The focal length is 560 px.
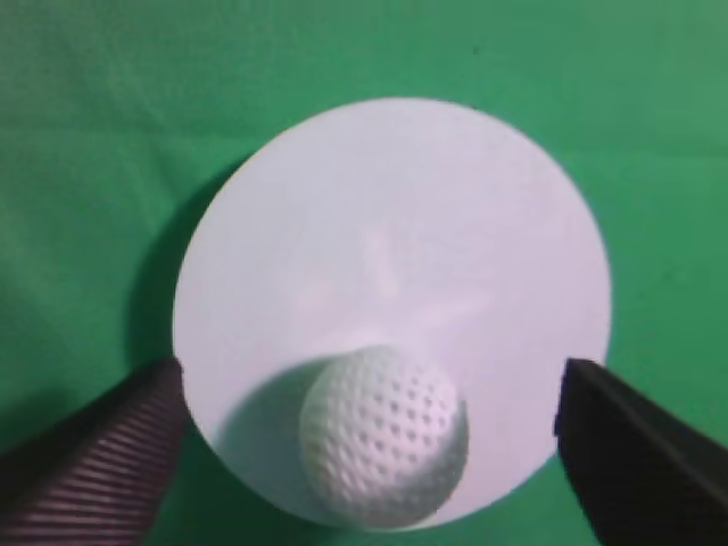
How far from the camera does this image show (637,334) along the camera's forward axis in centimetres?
15.9

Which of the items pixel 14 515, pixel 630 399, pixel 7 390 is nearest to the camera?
pixel 14 515

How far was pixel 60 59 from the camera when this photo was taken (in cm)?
16.8

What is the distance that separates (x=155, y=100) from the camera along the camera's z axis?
0.545 feet

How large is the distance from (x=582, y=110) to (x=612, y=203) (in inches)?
1.05

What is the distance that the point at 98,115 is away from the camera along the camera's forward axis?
0.168m

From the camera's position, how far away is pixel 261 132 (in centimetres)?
16.4

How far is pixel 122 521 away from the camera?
0.306 ft

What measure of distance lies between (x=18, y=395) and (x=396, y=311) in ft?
0.401

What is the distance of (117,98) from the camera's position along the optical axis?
16.7cm

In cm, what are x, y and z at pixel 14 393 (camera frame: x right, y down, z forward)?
(-11.0, 4.3, 17.7)

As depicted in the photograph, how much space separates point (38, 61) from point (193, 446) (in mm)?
125

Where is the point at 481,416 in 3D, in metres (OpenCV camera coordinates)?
(0.034, 0.046, 0.160)

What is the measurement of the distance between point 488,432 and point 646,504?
0.076 metres

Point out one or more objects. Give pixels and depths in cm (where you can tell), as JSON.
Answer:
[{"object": "plate", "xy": [393, 228], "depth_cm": 15.4}, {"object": "ball", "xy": [386, 454]}]

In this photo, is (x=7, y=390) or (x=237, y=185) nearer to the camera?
(x=237, y=185)

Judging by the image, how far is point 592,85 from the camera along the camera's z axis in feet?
0.505

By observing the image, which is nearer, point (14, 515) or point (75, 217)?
point (14, 515)
